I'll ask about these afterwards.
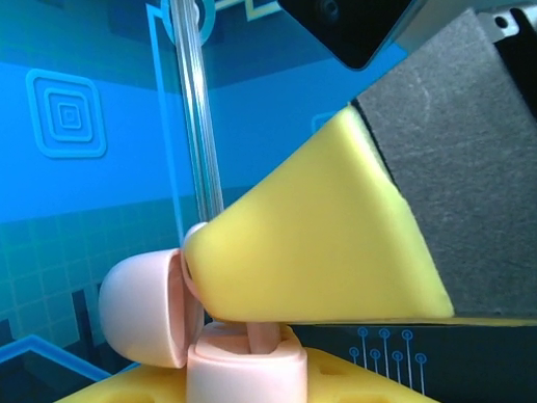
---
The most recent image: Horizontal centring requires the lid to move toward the right.
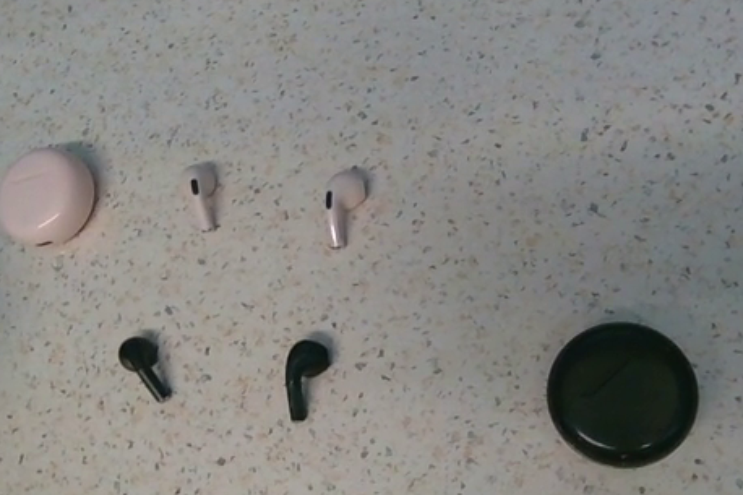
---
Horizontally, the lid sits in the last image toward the right.
